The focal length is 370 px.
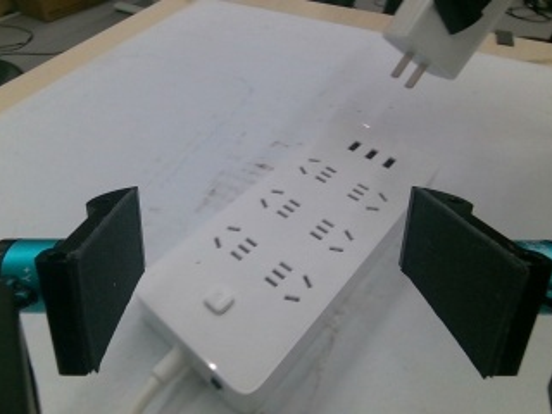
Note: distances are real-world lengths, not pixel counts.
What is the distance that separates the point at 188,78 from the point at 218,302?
0.299 metres

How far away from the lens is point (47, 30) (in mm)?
2075

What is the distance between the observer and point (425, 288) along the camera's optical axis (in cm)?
10.0

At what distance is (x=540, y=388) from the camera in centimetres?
19.9

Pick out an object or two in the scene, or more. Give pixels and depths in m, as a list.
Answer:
- charger (433, 35): 0.210 m
- power strip (280, 250): 0.213 m

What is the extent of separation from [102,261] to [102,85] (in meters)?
0.370

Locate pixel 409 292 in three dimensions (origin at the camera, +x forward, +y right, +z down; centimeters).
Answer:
(23.4, 8.0, 5.2)

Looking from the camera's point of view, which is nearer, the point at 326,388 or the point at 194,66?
the point at 326,388

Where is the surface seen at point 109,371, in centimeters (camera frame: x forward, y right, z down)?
(18.6, -8.7, 8.6)

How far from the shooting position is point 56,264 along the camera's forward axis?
0.211 ft

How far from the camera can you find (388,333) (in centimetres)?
21.4

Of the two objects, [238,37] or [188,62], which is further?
[238,37]

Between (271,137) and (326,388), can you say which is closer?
(326,388)

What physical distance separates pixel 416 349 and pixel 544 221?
6.17 inches

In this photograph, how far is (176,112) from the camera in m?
0.359

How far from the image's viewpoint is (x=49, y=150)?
0.305 meters

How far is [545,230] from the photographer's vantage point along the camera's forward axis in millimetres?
282

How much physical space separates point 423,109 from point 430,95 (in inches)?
1.31
